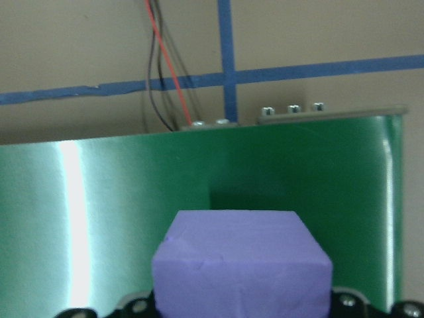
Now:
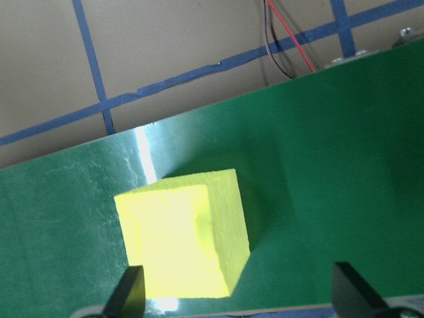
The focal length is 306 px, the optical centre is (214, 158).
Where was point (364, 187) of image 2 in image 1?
hidden
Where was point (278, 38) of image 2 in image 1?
[163, 76]
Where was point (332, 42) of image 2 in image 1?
[216, 93]
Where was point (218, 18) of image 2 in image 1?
[104, 37]
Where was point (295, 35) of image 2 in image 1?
[180, 77]
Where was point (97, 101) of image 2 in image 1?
out of view
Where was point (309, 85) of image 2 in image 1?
[161, 144]
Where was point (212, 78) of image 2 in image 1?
[88, 101]
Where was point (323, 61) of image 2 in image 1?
[204, 112]
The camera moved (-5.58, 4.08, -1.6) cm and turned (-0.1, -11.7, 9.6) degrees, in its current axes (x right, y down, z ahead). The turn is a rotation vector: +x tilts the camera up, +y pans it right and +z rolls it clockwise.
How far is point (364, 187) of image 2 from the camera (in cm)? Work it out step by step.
Match in image 1: hidden, so can't triangulate
Estimated depth ~ 19.4 cm
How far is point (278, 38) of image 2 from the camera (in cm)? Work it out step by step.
Match in image 1: (163, 76)
Lens distortion: small
Without the rotation = (163, 76) rotated by (0.1, 11.7, -9.6) degrees = (213, 81)
Shift in x = 213 - 278 = -65 px
Pixels from centre = 213 - 214 = -1 px
Depth = (focal length * move right - pixels from centre * move ahead) / shift = (306 * (-5.58) - (-1) * (-1.6)) / (-65) = (-1707.48 - 1.6) / (-65) = -1709.08 / (-65) = 26.3 cm
